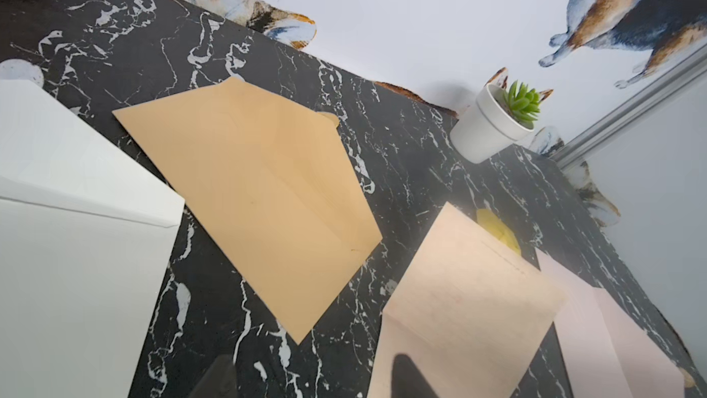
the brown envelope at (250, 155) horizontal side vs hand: left
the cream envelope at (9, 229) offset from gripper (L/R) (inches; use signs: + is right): -6.7
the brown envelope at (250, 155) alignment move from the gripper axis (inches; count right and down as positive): [-2.3, 1.2]
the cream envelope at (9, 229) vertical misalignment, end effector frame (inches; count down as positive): 0.8
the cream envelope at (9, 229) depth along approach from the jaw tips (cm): 9.5
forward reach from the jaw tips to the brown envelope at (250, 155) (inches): 8.7
